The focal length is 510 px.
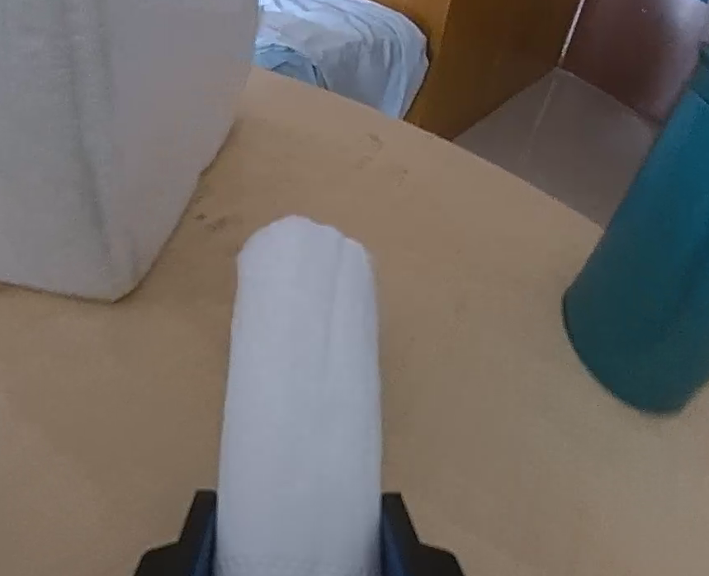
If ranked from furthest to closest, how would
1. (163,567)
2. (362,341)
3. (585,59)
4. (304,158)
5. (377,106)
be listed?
1. (585,59)
2. (377,106)
3. (304,158)
4. (362,341)
5. (163,567)

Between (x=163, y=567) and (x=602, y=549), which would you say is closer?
(x=163, y=567)

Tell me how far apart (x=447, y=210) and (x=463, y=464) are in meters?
0.15

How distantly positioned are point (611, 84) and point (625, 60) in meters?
0.23

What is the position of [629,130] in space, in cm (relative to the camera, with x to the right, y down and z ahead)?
(173.0, -104.9, 274.8)

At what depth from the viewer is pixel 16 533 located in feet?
0.39

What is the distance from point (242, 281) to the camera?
13.9 centimetres

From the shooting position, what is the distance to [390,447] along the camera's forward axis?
0.17 metres

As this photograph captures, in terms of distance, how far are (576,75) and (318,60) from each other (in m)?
3.00

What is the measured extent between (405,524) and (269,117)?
279 millimetres

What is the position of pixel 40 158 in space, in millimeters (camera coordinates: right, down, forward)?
(-97, -46, 135)

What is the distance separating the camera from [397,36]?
1.26 meters

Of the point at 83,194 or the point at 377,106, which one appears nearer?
the point at 83,194

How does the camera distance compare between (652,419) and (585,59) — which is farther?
(585,59)

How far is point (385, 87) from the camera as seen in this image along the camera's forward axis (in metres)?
1.30

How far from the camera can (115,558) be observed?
12.2 cm

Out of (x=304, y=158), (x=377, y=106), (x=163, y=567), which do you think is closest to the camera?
(x=163, y=567)

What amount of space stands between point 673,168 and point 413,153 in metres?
0.17

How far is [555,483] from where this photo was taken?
0.553 feet

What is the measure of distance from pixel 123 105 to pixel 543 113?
273.9 centimetres

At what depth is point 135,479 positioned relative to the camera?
0.14m

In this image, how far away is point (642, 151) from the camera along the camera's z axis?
2554mm

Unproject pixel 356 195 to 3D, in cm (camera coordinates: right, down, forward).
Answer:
(0.2, -5.0, 26.7)
